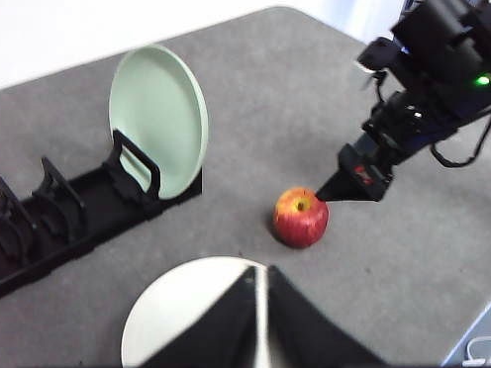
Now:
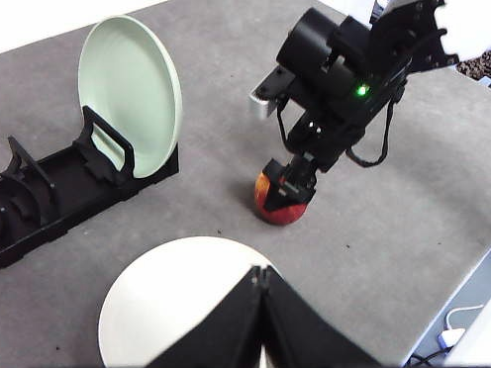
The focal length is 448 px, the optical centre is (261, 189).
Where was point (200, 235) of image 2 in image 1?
[221, 256]
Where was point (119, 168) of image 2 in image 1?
[145, 189]
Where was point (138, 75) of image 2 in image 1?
[166, 100]
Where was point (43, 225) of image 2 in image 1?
[71, 242]
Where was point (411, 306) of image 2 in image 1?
[432, 333]
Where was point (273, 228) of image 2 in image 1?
[293, 250]
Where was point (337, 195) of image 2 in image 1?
[357, 219]
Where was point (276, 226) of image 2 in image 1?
[296, 248]
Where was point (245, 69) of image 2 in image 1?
[267, 96]
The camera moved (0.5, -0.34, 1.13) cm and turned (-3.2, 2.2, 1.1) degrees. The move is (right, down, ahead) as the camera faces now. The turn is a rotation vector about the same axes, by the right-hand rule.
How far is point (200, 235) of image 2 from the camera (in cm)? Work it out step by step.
In image 1: (221, 256)
Lens distortion: small
With the camera's turn undone = (221, 256) rotated by (3.2, -2.2, -1.1) degrees = (205, 232)
Parallax in x = 205 - 200 = 5 px, too small to triangulate
Estimated depth ≈ 56.3 cm
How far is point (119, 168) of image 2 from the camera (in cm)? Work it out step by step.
In image 1: (145, 189)
Lens distortion: small
With the camera's turn undone = (145, 189) rotated by (3.2, -2.2, -1.1) degrees = (126, 166)
Parallax in x = 126 - 119 = 7 px, too small to triangulate
Estimated depth ≈ 59.5 cm
